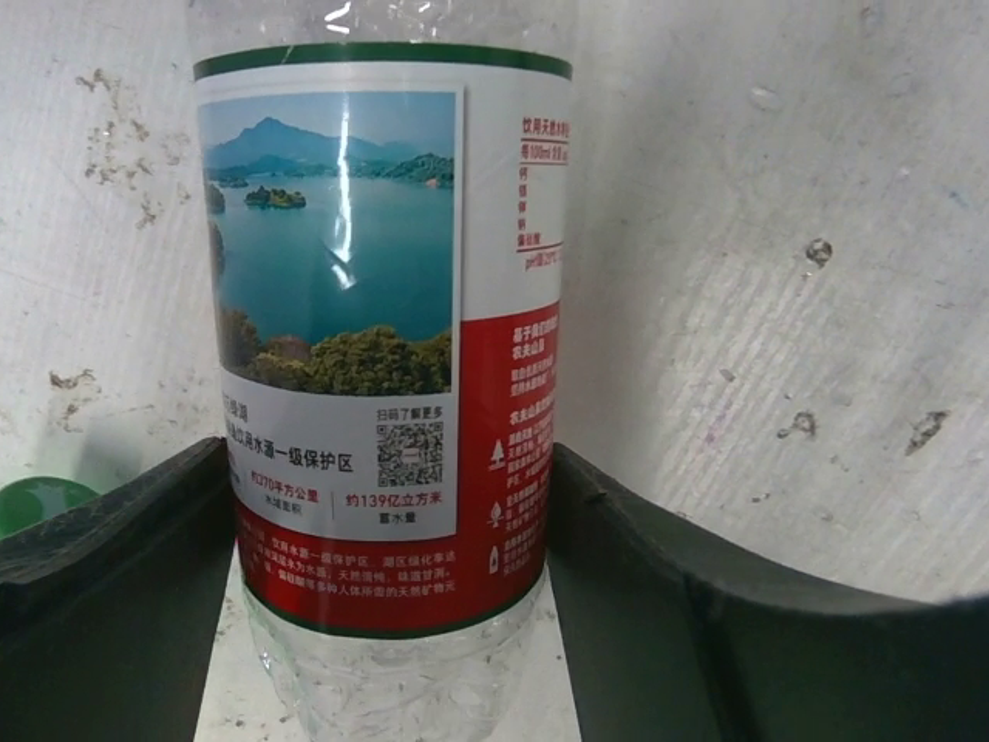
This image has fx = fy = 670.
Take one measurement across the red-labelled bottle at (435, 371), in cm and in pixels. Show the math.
Real size ≈ 5.5 cm
Edge pixels: (223, 371), (553, 371)
Apparent size = 553 - 223 = 330 px
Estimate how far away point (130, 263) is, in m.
0.170
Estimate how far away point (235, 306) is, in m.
0.104
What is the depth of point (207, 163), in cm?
10.3
